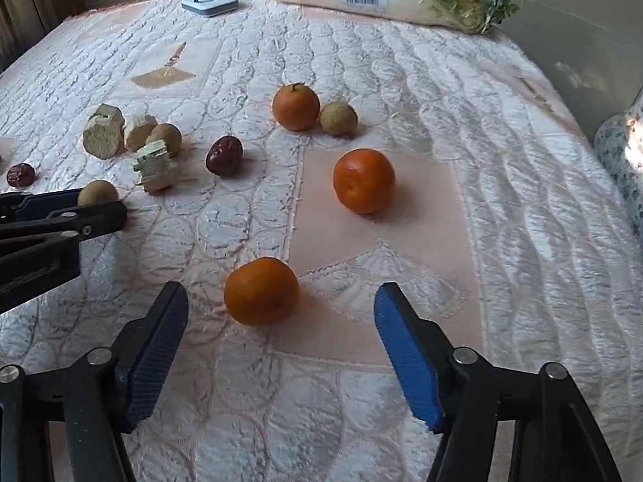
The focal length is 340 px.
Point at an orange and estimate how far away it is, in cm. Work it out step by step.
Position in the image: (262, 291)
Edge pixels: (227, 309), (294, 276)
Span in pixels = sqrt((294 - 227)^2 + (309 - 276)^2) = 75 px
True span ≈ 3.1 cm
Depth = focal length * true span / span in pixels = 340 * 3.1 / 75 = 14.1 cm
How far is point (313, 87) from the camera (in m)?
0.270
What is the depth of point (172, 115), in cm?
26.0
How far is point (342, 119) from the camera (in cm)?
21.3
